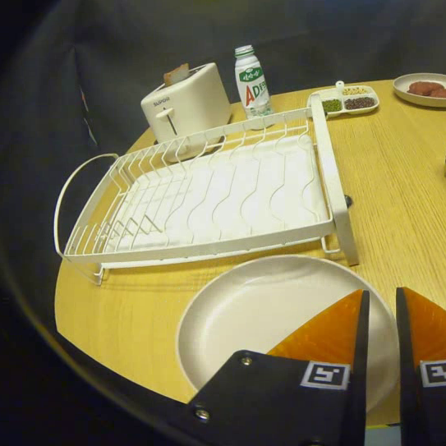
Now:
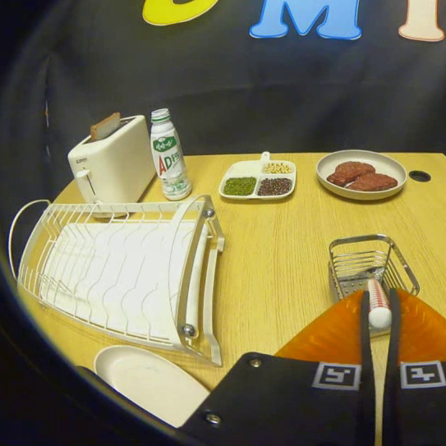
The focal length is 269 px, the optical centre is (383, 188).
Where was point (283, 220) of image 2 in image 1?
[378, 126]
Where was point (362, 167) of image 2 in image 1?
[432, 85]
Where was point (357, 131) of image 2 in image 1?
[413, 64]
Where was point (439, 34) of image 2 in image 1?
out of view
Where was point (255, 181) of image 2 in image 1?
[339, 101]
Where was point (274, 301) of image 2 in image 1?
[397, 182]
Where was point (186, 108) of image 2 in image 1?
hidden
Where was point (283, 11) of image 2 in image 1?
out of view
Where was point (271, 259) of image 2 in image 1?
[381, 153]
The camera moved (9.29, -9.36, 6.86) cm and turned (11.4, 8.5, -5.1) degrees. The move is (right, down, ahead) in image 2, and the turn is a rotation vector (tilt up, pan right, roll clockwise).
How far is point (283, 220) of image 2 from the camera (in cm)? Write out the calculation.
In image 1: (378, 126)
Lens distortion: too large to triangulate
Estimated depth ~ 41.7 cm
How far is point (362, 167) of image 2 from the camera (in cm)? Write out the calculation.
In image 1: (432, 85)
Lens distortion: too large to triangulate
Estimated depth ~ 57.2 cm
